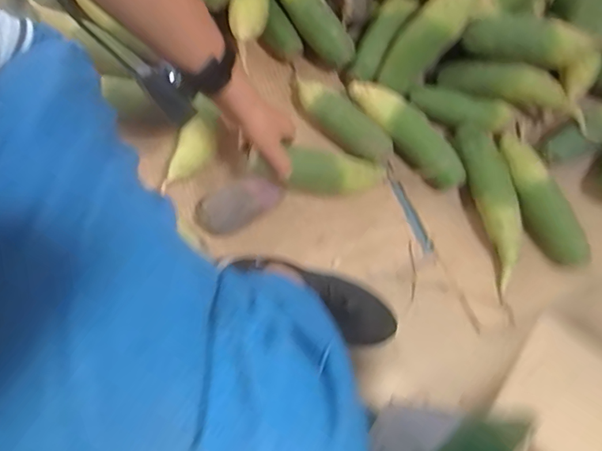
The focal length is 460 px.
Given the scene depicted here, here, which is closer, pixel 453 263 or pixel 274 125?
pixel 274 125

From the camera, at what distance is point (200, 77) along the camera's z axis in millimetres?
463

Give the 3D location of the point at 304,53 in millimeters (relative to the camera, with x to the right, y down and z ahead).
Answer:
(6, -289, 768)

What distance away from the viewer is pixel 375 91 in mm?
695

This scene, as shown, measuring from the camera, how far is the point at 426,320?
63.0 cm

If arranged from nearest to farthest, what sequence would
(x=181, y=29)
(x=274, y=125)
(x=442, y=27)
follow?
1. (x=181, y=29)
2. (x=274, y=125)
3. (x=442, y=27)

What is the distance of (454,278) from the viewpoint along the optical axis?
654 millimetres

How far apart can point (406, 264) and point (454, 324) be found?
0.335 ft

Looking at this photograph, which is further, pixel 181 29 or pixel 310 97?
pixel 310 97

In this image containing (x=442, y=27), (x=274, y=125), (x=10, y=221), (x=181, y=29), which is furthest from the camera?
(x=442, y=27)

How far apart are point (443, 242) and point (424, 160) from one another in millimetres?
125

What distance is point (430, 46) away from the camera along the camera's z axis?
71.4cm

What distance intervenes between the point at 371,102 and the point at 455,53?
15.3cm

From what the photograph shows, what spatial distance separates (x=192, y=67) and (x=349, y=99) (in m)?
0.315

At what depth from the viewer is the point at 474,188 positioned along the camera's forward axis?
678 millimetres

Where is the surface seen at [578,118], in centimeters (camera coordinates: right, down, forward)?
(41.6, -16.1, 69.4)

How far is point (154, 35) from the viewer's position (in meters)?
0.413

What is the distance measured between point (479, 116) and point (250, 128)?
1.269 ft

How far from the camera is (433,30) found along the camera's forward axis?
2.280 feet

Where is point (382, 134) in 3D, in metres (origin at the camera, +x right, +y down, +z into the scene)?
(0.121, -0.136, 0.683)

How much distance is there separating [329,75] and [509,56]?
276 millimetres

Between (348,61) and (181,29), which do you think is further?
(348,61)

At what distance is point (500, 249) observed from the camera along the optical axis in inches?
25.40
